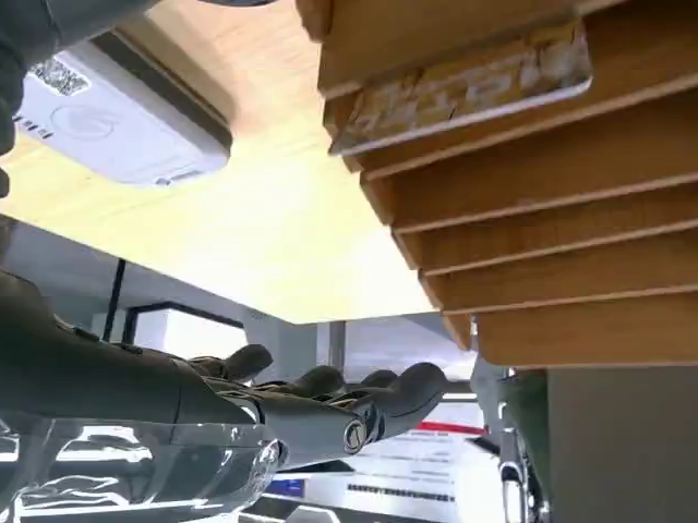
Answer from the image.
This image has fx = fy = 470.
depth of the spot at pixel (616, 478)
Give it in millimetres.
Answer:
about 293 mm
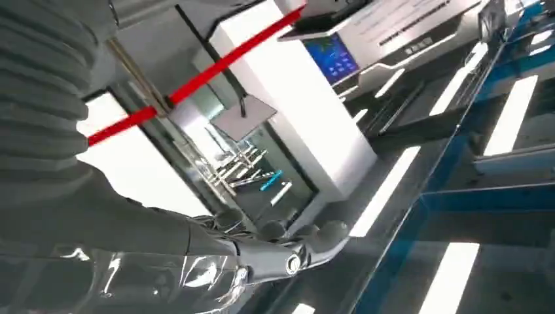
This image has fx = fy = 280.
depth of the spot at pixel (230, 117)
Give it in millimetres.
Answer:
about 1517 mm
